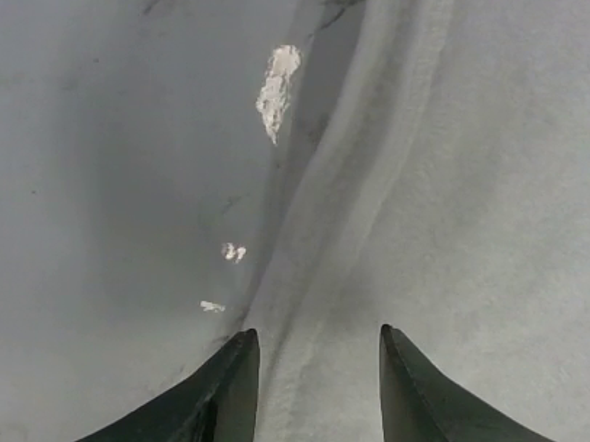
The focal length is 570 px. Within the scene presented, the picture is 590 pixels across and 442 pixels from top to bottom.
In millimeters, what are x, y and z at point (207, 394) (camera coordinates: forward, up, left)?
(98, -30, 15)

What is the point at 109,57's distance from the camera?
12.4 cm

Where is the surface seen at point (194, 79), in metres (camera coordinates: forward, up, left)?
(0.131, 0.031, 0.022)

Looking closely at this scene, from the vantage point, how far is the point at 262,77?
13.5 centimetres

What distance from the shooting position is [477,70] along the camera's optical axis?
0.15m

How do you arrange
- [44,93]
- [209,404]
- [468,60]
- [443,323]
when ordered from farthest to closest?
[443,323] > [468,60] > [44,93] > [209,404]

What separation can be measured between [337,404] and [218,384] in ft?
0.30

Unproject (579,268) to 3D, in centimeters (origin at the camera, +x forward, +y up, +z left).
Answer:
(17.7, -1.5, -9.1)

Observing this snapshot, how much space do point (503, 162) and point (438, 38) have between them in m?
0.04

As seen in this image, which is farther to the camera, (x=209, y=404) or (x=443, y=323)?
(x=443, y=323)

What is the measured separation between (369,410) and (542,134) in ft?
0.34

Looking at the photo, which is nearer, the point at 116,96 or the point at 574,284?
the point at 116,96

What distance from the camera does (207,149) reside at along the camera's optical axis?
138 mm

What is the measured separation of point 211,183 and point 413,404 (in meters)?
0.08

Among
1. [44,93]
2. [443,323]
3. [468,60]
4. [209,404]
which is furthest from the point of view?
[443,323]

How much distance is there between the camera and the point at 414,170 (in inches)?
6.05

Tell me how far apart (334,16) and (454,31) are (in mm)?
31

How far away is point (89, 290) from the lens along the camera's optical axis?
145 millimetres

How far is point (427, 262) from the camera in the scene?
0.17 metres

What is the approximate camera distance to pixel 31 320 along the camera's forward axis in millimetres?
144

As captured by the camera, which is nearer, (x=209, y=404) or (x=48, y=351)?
(x=209, y=404)

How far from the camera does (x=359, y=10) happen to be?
0.14 meters
